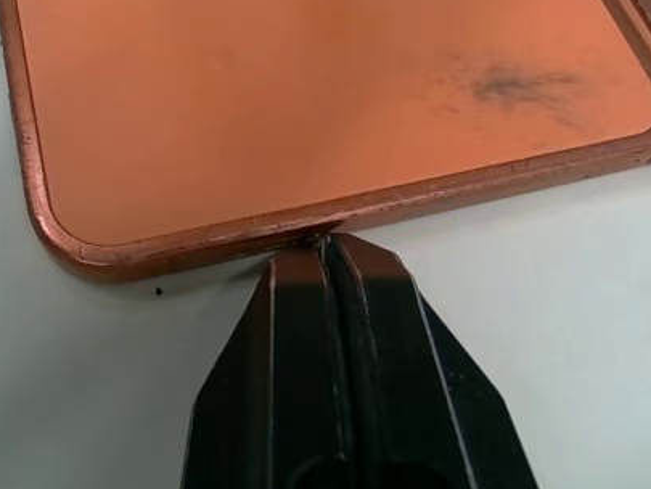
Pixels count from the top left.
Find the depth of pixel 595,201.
The camera is 12.3 centimetres from pixel 595,201.
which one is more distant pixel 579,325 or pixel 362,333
The more distant is pixel 579,325.
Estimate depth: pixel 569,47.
The depth is 12.2 centimetres.
